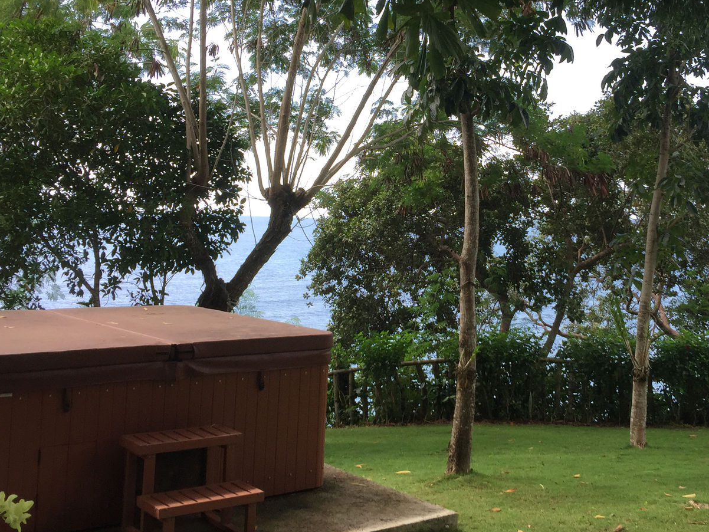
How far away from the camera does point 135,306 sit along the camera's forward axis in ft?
22.6

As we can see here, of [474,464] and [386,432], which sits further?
[386,432]

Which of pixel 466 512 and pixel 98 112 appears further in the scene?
pixel 98 112

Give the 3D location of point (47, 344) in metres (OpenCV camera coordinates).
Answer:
(-1.72, 0.43, 4.73)

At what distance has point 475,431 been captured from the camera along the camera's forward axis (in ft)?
31.7

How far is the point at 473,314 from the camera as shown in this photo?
6.52m

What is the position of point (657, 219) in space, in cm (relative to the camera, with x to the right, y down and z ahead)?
(324, -49, 829)

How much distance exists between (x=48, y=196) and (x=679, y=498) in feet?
25.0

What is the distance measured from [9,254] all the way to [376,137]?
18.4 ft

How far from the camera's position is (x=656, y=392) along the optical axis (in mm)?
10511

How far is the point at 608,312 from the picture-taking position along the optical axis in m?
16.0

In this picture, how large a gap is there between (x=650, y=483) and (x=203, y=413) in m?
3.71

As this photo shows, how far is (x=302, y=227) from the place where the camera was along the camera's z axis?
1327 cm

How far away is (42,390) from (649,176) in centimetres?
812

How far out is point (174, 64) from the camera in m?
11.2

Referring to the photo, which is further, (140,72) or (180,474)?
(140,72)

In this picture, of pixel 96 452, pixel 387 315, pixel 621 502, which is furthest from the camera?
pixel 387 315

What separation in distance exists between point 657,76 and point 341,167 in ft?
17.6

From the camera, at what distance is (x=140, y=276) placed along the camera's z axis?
10454 mm

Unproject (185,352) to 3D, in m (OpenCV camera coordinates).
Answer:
(-1.00, 0.51, 4.96)

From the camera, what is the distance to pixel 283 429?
543 centimetres

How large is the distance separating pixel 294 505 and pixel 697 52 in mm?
5680

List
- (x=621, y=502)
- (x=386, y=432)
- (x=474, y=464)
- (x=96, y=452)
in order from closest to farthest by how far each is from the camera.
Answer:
(x=96, y=452) < (x=621, y=502) < (x=474, y=464) < (x=386, y=432)
